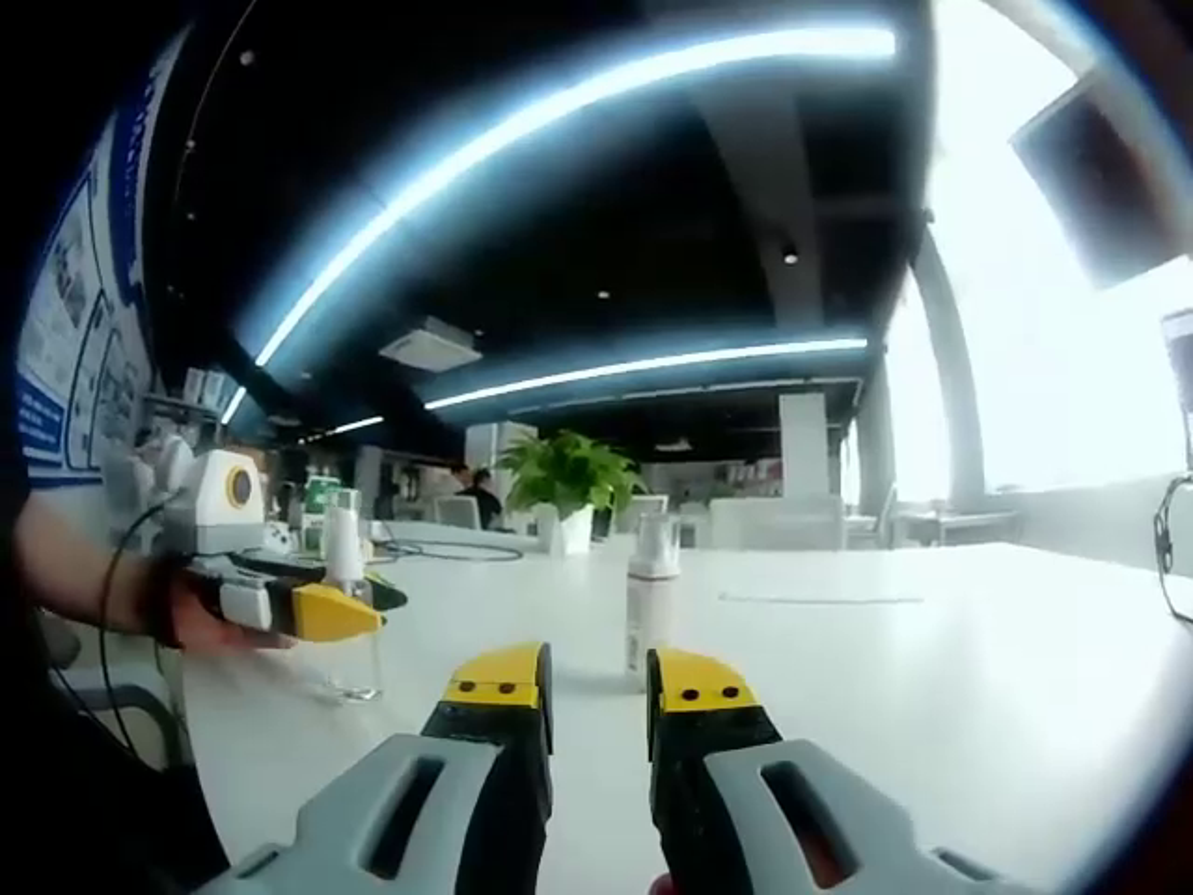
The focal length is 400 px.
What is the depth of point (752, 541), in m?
1.218
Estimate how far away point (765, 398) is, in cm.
501.6
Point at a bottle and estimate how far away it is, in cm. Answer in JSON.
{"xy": [653, 582], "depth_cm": 24.4}
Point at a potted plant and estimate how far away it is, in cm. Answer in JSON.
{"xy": [569, 476], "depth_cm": 93.6}
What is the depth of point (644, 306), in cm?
330.0
